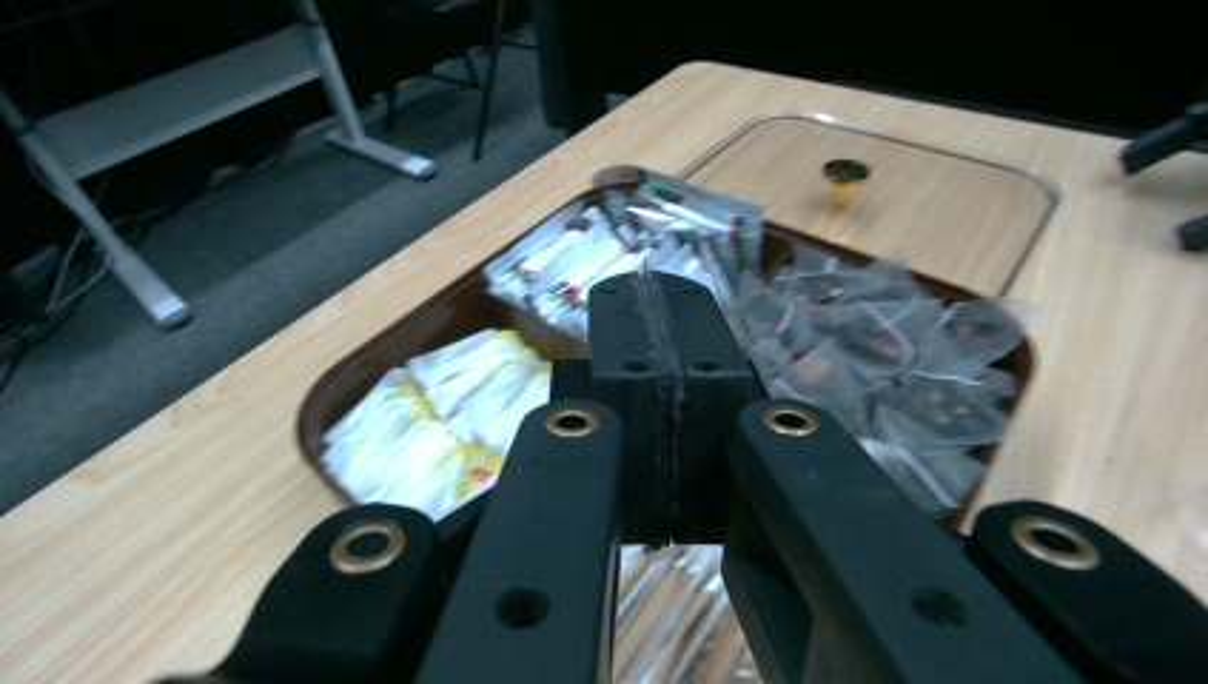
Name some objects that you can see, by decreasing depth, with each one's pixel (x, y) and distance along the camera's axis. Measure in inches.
small gold cup: [844, 175]; 16.9 in
brown plastic tray: [465, 306]; 13.3 in
clear plastic packet: [802, 286]; 12.2 in
clear plastic packet: [759, 312]; 11.8 in
clear plastic packet: [881, 280]; 11.5 in
clear plastic packet: [972, 334]; 10.9 in
clear plastic packet: [881, 340]; 10.6 in
clear plastic packet: [821, 377]; 10.1 in
clear plastic packet: [924, 411]; 9.9 in
clear plastic packet: [938, 483]; 8.9 in

